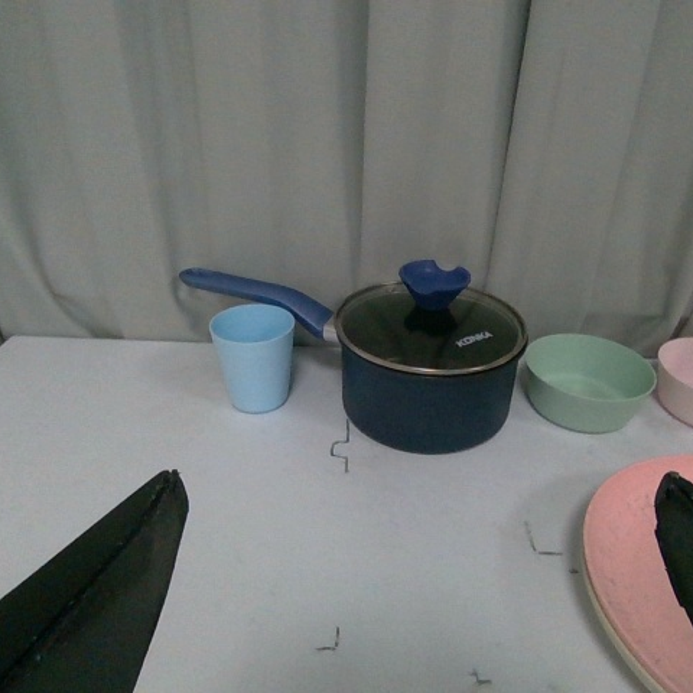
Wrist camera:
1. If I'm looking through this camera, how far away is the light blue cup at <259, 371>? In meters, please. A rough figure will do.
0.52 m
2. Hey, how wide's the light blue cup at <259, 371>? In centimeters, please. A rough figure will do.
6 cm
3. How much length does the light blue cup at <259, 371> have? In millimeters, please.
104 mm
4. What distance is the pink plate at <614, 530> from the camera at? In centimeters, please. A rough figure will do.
41 cm
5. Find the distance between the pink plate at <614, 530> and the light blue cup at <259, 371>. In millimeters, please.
313 mm
